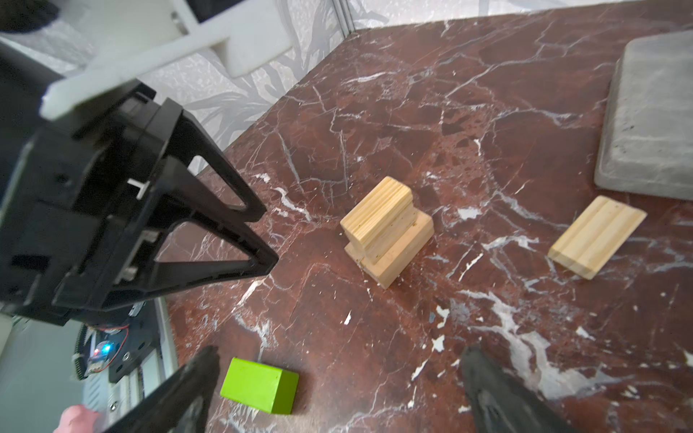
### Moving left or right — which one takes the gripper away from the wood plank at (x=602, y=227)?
Left

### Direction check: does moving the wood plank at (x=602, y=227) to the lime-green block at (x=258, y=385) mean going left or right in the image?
Left

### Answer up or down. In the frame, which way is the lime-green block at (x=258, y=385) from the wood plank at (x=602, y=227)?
Down

